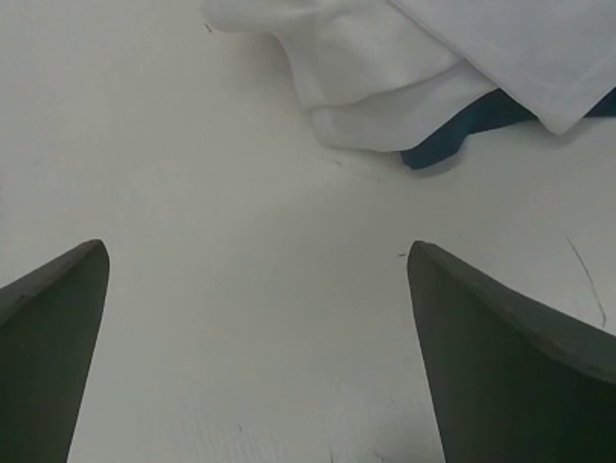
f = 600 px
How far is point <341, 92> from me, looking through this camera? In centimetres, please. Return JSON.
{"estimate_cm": 33.1}
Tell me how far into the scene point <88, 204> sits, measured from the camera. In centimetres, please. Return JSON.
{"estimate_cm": 44.1}
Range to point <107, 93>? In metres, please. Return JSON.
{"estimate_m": 0.472}
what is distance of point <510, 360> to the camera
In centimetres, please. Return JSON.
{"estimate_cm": 9.5}
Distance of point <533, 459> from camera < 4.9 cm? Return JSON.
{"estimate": false}
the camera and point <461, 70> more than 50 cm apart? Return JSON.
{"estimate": false}
